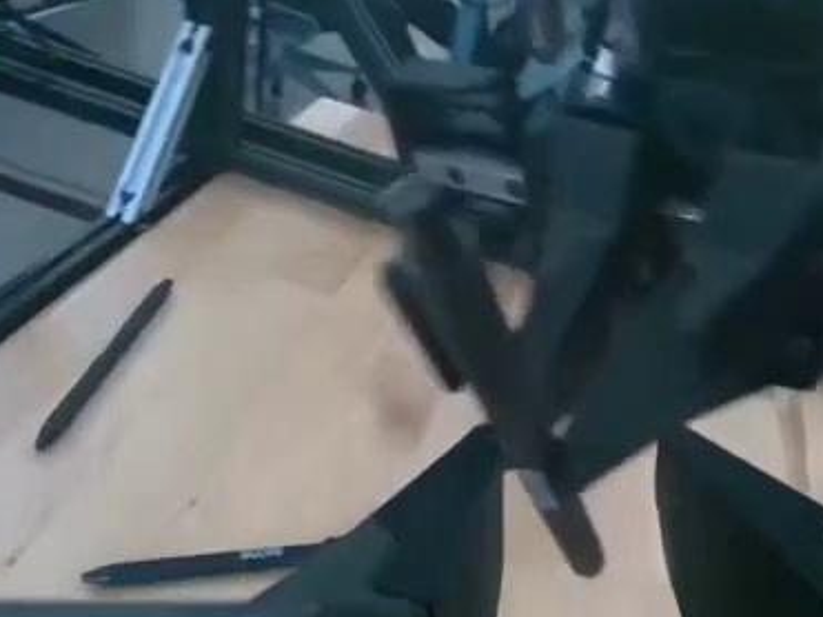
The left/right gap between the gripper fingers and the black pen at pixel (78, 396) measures 9.3 in to the left.
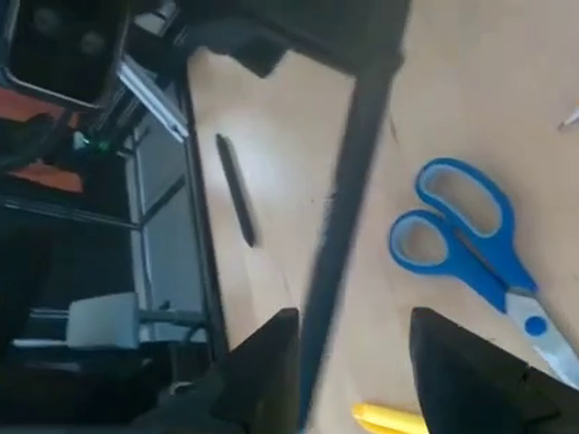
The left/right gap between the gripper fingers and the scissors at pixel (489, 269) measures 3.3 in to the right.
